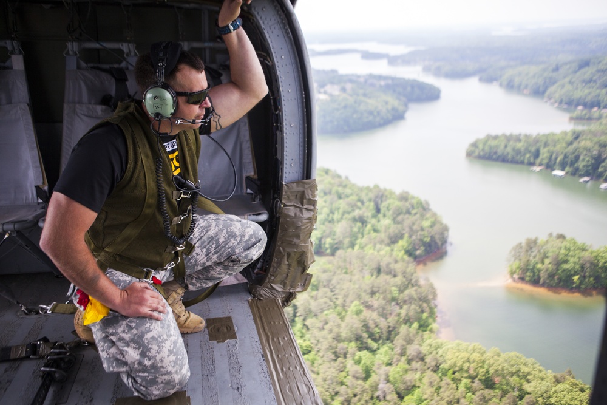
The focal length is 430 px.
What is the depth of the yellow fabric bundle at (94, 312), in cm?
146.7
